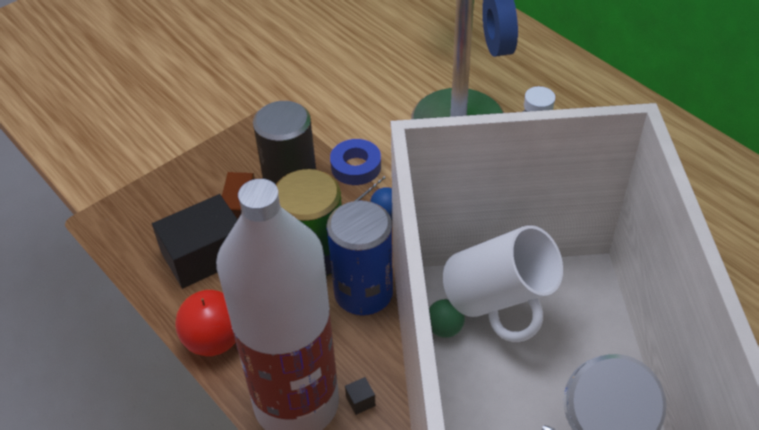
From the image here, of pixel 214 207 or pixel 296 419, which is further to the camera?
pixel 214 207

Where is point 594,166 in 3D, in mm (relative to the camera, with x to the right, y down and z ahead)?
(221, -50, 914)

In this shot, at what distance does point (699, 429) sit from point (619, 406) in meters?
0.077

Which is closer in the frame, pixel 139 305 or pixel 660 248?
pixel 660 248

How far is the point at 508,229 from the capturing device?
98.0 cm

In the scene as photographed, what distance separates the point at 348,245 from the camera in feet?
2.919

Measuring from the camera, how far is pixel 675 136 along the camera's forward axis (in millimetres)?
1154

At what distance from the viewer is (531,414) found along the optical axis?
2.925ft

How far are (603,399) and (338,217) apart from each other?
0.316 m

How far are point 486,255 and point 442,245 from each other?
0.113 meters

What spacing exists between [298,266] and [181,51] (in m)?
0.686

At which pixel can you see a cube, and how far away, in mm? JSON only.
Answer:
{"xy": [360, 395], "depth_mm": 887}

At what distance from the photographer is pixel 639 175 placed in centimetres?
89.9

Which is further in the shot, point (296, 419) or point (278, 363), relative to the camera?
point (296, 419)

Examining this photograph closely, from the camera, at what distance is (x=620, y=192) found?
947 mm

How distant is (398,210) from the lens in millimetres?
832

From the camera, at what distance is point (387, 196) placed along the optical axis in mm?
1042

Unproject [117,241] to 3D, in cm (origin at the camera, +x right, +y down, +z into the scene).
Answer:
(-31.1, 3.1, 105.8)
